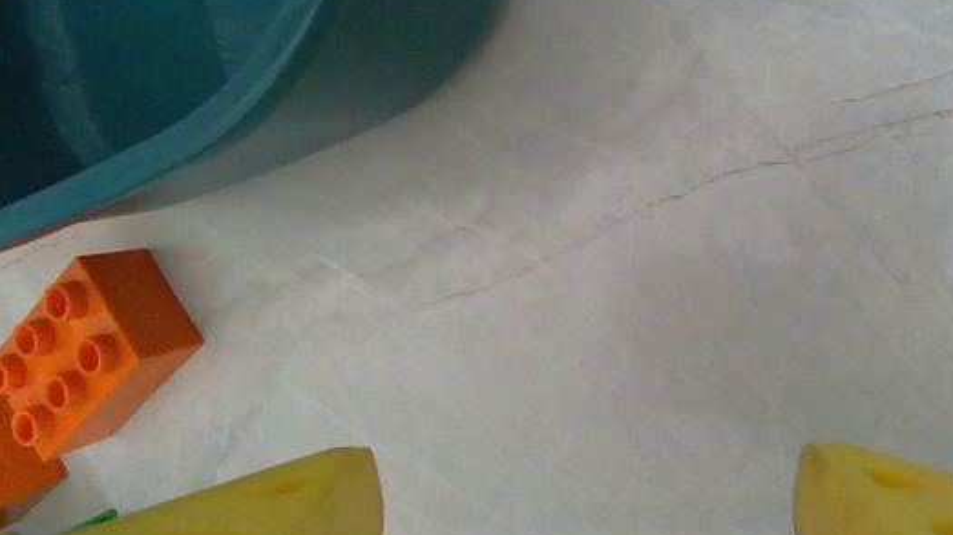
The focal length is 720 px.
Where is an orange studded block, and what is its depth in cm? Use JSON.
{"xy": [110, 329], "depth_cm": 17.2}
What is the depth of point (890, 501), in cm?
7.2
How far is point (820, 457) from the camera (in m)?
0.084
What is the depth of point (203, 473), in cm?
19.0
